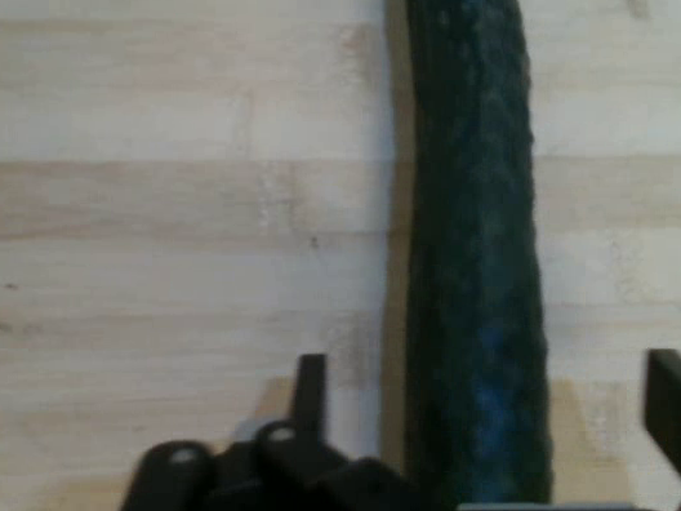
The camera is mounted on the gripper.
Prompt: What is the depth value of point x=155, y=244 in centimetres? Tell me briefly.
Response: 24.0 centimetres from the camera.

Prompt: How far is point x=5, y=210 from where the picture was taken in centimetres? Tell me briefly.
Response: Maybe 23.8 centimetres.

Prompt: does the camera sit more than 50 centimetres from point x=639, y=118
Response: No.

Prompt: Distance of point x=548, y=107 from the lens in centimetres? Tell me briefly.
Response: Somewhere near 26.4 centimetres.

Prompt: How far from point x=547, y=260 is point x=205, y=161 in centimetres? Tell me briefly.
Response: roughly 11.3 centimetres

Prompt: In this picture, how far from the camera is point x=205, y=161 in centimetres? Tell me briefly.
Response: 24.9 centimetres, roughly.

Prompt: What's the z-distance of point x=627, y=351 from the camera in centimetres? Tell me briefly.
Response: Point x=627, y=351 sits about 24.2 centimetres away.

